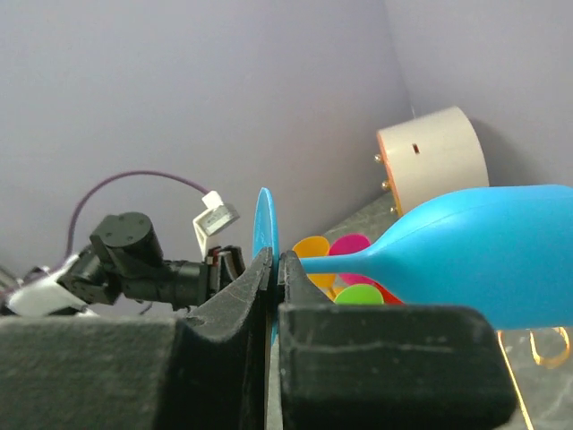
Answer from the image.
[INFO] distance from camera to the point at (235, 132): 31.5 in
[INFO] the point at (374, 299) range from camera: 22.7 in
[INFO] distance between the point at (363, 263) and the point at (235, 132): 26.7 in
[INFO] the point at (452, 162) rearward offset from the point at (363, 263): 18.6 in
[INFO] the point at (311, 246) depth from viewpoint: 29.0 in
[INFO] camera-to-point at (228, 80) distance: 29.4 in
